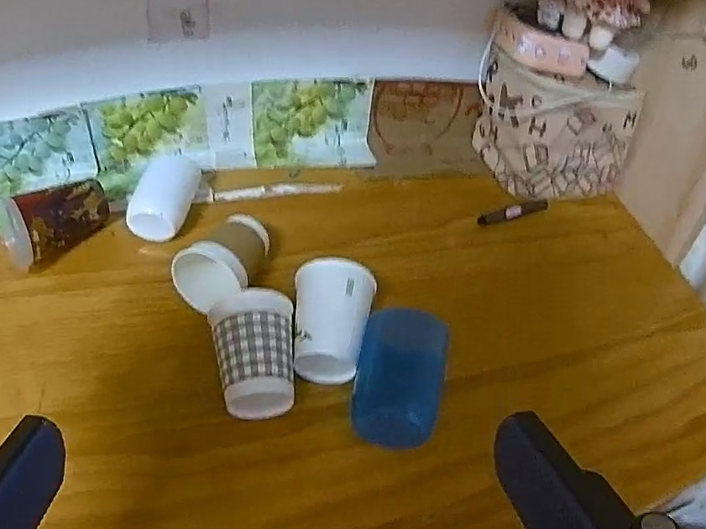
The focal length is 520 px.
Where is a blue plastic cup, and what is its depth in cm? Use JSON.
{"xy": [398, 377], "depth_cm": 37.1}
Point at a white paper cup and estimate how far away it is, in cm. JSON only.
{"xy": [329, 318], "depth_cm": 40.6}
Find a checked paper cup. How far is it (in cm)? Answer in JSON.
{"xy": [253, 358], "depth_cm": 38.0}
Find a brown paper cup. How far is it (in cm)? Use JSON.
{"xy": [220, 260], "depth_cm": 43.8}
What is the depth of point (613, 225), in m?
0.585
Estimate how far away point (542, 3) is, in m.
0.513
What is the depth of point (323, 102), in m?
0.636
